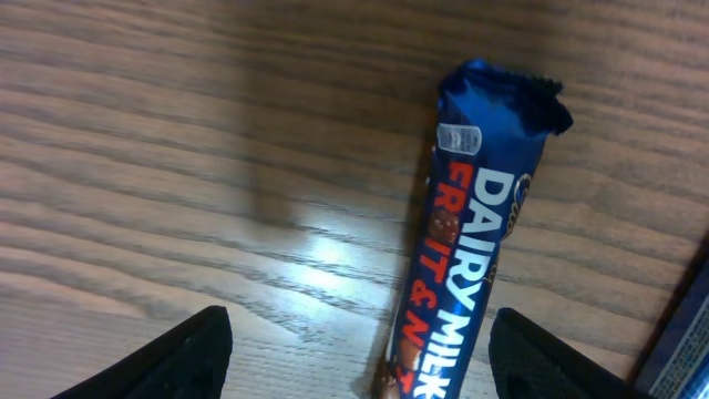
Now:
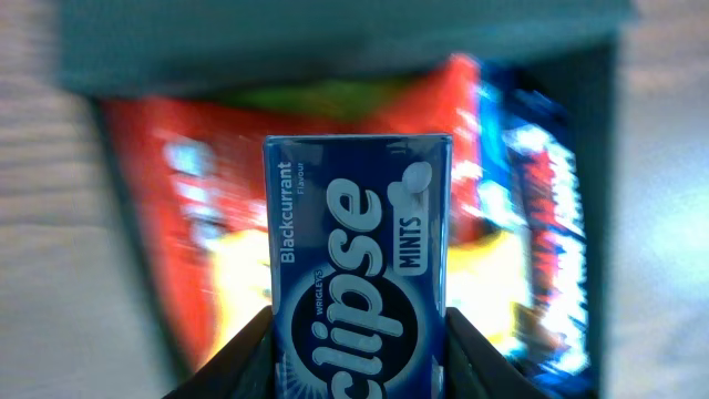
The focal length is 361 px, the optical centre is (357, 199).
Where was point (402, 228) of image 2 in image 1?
moved
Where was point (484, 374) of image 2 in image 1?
on the gripper
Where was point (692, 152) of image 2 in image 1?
out of view
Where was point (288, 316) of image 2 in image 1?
moved
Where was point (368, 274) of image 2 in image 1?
moved
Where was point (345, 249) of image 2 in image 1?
moved
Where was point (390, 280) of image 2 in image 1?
moved
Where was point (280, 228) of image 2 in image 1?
moved
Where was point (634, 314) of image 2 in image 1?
out of view
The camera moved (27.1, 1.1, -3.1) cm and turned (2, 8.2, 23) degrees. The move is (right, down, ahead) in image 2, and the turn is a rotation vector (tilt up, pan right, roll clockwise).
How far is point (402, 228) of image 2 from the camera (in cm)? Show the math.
In image 1: it moved, so can't triangulate
Estimated depth ≈ 7.1 cm
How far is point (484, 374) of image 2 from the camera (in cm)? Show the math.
In image 1: it moves with the camera, so can't triangulate
Estimated depth ≈ 6.3 cm
